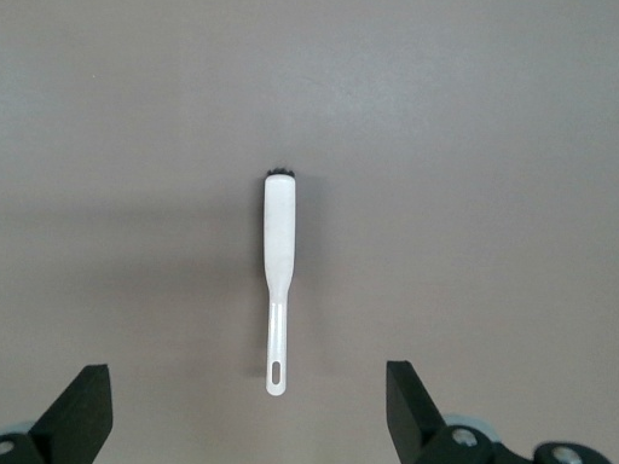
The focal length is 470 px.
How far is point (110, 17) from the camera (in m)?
0.602
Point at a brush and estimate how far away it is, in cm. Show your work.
Pixel: (278, 235)
Edge pixels: (279, 173), (279, 395)
Size in the image = 395 - 173 = 222 px
True size ≈ 29.7 cm
Distance from the camera = focal length · true size / size in the image = 470 · 29.7 / 222 = 62.9 cm
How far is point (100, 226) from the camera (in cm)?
64.4
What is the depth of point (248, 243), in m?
0.646
